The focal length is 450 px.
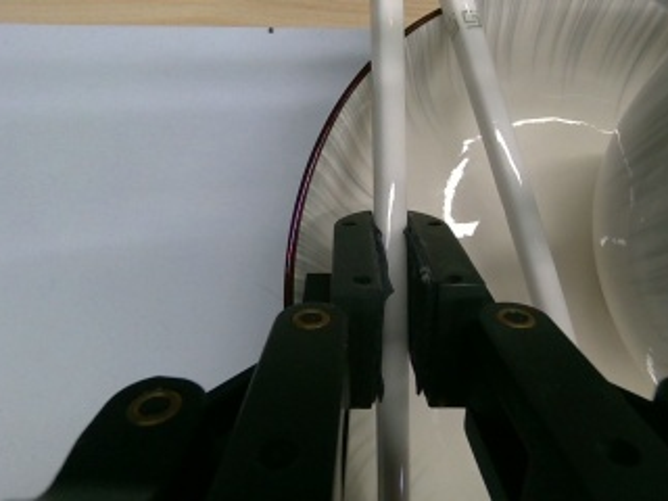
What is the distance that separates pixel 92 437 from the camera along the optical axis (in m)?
0.056

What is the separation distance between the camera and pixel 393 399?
0.294 feet

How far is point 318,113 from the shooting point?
0.457 feet

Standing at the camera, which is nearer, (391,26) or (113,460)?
(113,460)

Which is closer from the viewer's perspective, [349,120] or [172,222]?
[349,120]

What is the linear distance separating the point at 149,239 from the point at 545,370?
10.2 cm

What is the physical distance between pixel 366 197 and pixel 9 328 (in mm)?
93

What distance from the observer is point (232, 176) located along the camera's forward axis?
0.130 metres

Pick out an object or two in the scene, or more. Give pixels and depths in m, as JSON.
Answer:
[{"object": "white ribbed ceramic plate", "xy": [332, 157], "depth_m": 0.105}, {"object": "slim white plastic chopstick", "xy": [389, 126], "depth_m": 0.097}]

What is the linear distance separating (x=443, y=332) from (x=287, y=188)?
71mm

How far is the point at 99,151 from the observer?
128mm

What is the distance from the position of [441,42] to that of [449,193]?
0.039m

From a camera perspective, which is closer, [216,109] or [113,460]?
[113,460]

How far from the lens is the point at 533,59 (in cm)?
13.0

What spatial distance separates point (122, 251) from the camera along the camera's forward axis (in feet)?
0.399

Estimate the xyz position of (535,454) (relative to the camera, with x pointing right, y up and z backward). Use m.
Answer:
(0.025, -0.025, -0.054)

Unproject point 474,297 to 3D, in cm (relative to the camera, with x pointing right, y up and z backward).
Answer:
(2.4, -0.8, -7.5)

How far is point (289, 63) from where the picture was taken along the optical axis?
14.2 cm
